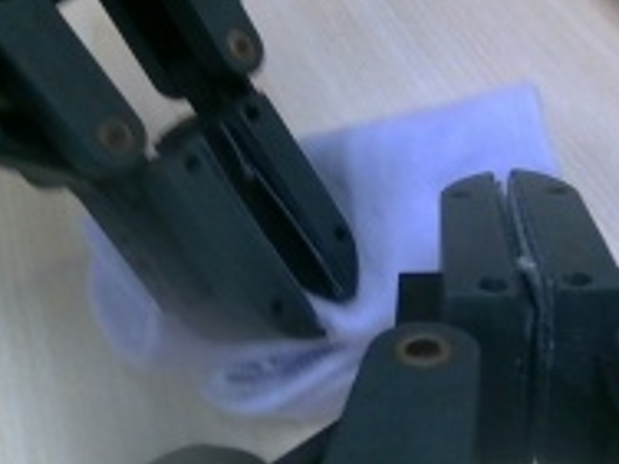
The range from the camera to pixel (x=27, y=241) is one hundred ninety-four millimetres.
Out of pixel (x=113, y=179) and pixel (x=538, y=399), the one further from the camera is pixel (x=113, y=179).
The Euclidean distance from pixel (x=538, y=399) to pixel (x=327, y=162) measures ninety-one millimetres.
Of the two, pixel (x=123, y=205) and pixel (x=591, y=27), the one nearest the camera is pixel (x=123, y=205).
Between pixel (x=130, y=156) and pixel (x=327, y=162), the object deeper in the scene is pixel (x=327, y=162).
From pixel (x=113, y=179) to pixel (x=27, y=241) it is ninety-five millimetres.
